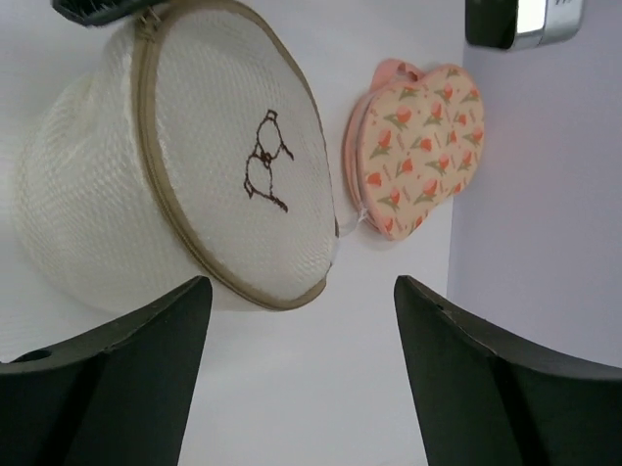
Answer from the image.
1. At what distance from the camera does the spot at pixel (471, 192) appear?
approximately 63.3 cm
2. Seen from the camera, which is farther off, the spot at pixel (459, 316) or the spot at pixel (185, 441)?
the spot at pixel (185, 441)
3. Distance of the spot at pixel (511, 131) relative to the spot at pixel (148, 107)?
approximately 59.0 cm
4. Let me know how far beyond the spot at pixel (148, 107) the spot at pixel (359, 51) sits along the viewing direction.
approximately 31.4 cm
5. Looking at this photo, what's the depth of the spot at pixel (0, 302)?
approximately 24.1 cm
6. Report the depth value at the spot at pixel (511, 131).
approximately 59.1 cm
